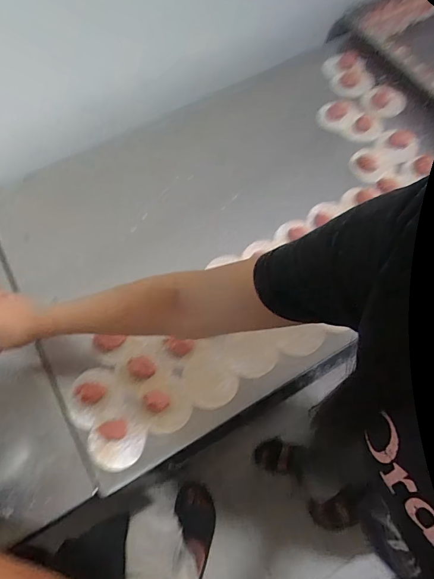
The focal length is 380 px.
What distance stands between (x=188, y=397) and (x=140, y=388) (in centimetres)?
7.4

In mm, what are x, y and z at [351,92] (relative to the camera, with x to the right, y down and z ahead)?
(281, -413, 805)

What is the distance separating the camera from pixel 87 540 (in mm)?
585

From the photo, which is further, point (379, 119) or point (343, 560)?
point (343, 560)

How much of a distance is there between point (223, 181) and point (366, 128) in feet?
1.016

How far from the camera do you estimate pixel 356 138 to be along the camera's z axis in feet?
2.513

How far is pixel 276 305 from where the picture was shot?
0.368 metres

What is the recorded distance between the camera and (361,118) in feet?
2.549

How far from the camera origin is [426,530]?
260 millimetres

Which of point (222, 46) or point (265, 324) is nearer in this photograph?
point (265, 324)

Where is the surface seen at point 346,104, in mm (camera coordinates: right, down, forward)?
(267, -380, 789)

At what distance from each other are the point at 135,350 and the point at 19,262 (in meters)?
0.289

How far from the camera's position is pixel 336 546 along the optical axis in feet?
3.924

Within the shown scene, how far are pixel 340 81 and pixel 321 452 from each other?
0.932 meters

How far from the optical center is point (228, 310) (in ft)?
1.258

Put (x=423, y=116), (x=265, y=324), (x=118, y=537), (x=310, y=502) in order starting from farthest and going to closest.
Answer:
(x=310, y=502) → (x=423, y=116) → (x=118, y=537) → (x=265, y=324)

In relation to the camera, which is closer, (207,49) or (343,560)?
(207,49)

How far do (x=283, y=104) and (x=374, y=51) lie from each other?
0.212m

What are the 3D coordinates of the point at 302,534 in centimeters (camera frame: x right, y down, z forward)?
(26.9, 77.3, 121.4)

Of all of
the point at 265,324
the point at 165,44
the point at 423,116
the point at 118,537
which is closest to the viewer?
the point at 265,324

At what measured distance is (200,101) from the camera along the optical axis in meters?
0.827

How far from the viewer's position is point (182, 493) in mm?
1202

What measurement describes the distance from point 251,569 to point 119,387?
94.3 centimetres
